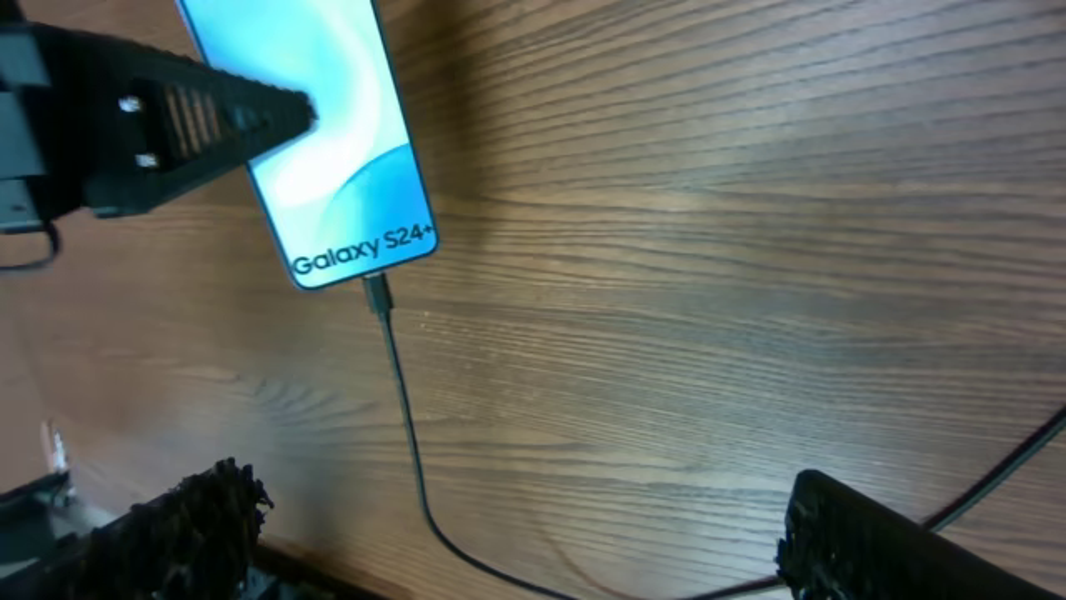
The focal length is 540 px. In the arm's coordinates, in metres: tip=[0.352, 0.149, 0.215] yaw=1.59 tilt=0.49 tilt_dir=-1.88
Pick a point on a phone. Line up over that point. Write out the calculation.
Phone: at (338, 182)
Where the gripper would land: (718, 261)
Gap right in the picture ≈ -0.156 m
Gap up in the picture ≈ 0.042 m
Picture right, in the arm's axes = (cos(yaw), sin(yaw)) = (cos(1.59), sin(1.59)) = (-0.019, 1.000)
Picture up, in the arm's axes = (-sin(yaw), cos(yaw)) = (-1.000, -0.019)
Move = gap right * picture right + gap up * picture up = -0.156 * (-0.019, 1.000) + 0.042 * (-1.000, -0.019) = (-0.039, -0.157) m
New position = tip + move = (0.352, 0.149) + (-0.039, -0.157) = (0.313, -0.008) m
Distance to move = sqrt((-0.039)^2 + (-0.157)^2) = 0.162 m
Already lined up (within 0.02 m)? 0.162 >= 0.02, so no
